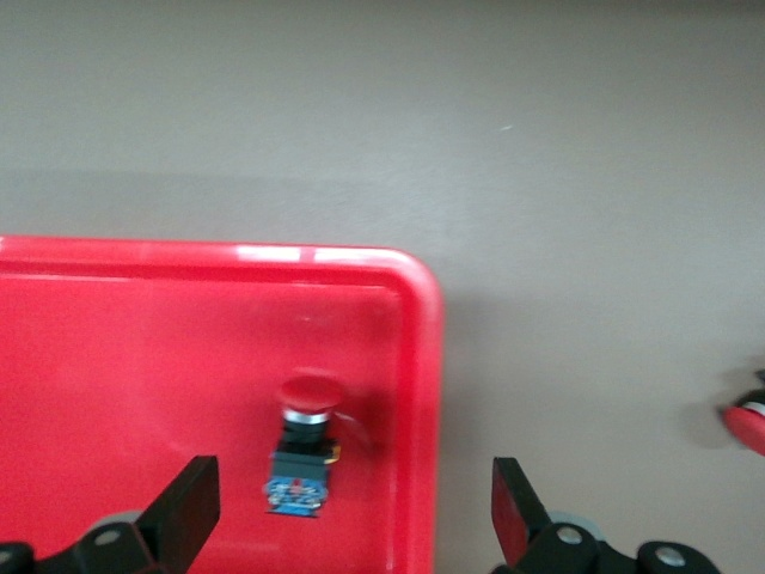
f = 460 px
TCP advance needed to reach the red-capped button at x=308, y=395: 0.12 m.
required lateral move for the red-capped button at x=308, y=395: Left.
